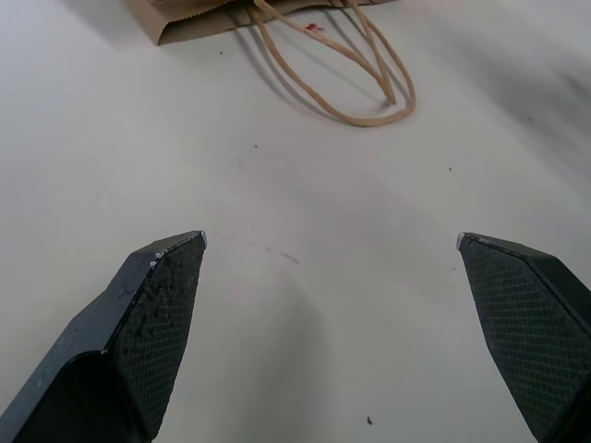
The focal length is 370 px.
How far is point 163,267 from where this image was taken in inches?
2.88

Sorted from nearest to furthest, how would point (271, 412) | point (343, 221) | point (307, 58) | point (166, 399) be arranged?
point (166, 399)
point (271, 412)
point (343, 221)
point (307, 58)

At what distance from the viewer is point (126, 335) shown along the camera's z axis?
60 mm

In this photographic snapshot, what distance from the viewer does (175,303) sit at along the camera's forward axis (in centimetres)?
7.8

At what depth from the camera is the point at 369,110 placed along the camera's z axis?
201mm

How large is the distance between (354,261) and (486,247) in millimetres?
63

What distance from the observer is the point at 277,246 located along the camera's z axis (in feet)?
0.468

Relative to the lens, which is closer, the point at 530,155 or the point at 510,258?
the point at 510,258

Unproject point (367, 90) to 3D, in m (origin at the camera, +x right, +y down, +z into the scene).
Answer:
(0.042, -0.077, 0.210)

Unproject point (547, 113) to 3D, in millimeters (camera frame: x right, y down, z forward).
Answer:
(174, -77, 248)

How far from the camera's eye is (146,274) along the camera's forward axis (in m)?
0.068

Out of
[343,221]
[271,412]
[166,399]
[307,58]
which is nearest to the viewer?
[166,399]

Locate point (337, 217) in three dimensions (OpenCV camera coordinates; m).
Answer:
(0.018, -0.003, 0.156)

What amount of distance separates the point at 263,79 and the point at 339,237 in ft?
0.324

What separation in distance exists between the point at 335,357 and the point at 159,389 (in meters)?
0.072

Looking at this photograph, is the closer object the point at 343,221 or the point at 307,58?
the point at 343,221

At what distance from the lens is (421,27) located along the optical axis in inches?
10.31

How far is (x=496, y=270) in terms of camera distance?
84 millimetres

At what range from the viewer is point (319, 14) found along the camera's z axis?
23.9 centimetres

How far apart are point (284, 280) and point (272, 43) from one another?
144 mm
